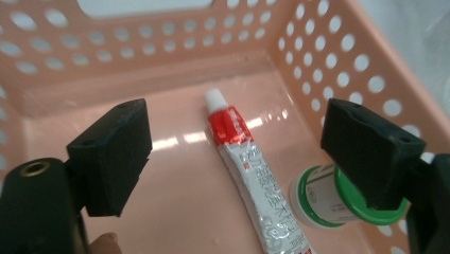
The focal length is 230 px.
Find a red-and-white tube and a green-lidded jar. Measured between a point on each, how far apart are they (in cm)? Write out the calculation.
Red-and-white tube: pixel (249, 175), depth ≈ 14.5 cm
Green-lidded jar: pixel (319, 204), depth ≈ 13.1 cm
Difference in the image plane ≈ 4.1 cm
Depth difference = 14.5 - 13.1 = 1.4 cm
Distance = sqrt(difference in the image plane^2 + depth difference^2) = sqrt(4.1^2 + 1.4^2) = 4.3 cm
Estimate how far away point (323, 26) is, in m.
0.148
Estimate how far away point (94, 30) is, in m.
0.138
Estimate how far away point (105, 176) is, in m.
0.067
